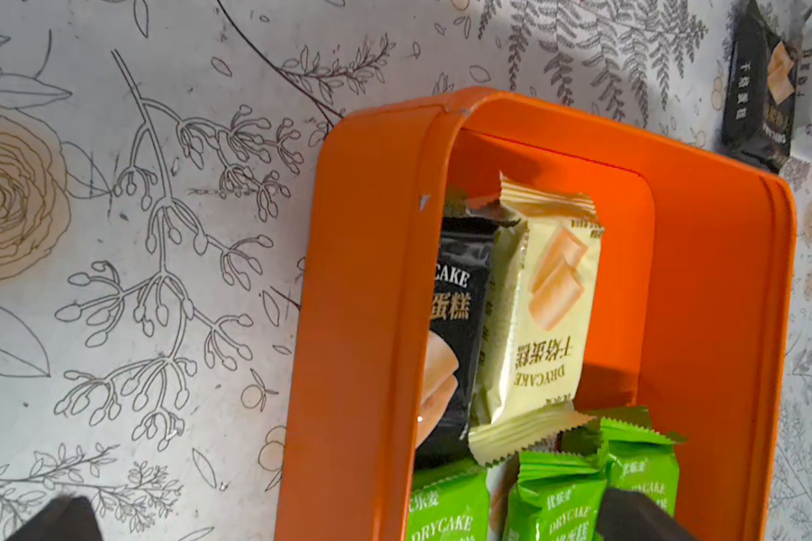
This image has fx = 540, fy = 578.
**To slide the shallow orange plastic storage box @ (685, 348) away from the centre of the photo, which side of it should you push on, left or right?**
left

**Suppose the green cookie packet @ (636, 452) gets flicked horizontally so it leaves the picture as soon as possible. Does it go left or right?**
right

